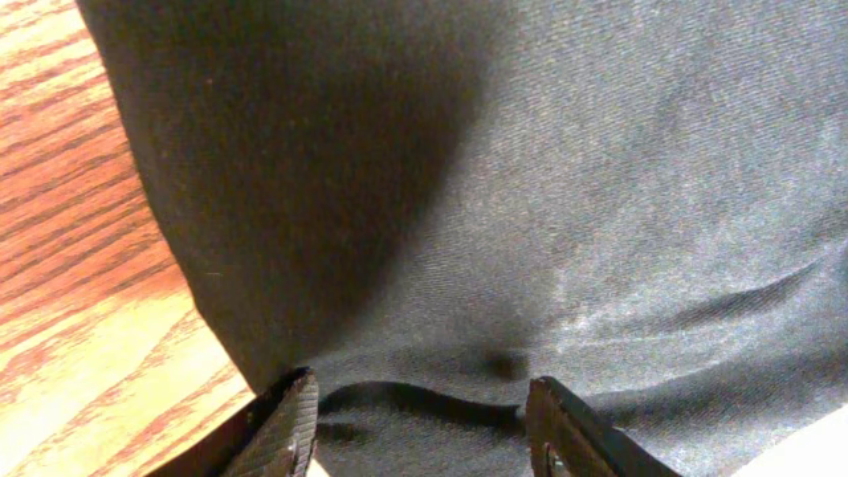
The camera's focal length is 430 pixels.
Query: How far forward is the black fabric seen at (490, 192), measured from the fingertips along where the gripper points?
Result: 2.2 cm
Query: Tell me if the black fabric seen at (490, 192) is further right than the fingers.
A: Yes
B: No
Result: A
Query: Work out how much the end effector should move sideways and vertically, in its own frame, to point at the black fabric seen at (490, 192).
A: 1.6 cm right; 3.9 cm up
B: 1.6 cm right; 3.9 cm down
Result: A
